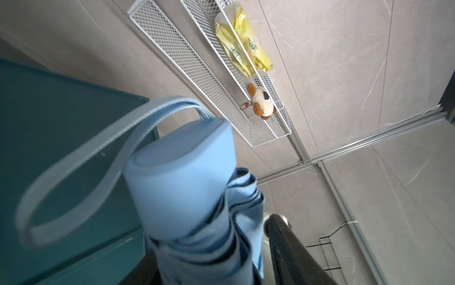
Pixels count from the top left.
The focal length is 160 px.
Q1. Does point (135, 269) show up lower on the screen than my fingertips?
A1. yes

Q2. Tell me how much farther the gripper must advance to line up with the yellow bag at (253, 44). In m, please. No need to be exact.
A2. 0.27 m

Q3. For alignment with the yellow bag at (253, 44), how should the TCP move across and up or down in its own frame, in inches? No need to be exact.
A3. 2 in right, then 4 in up

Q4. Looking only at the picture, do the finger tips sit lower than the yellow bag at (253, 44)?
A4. yes

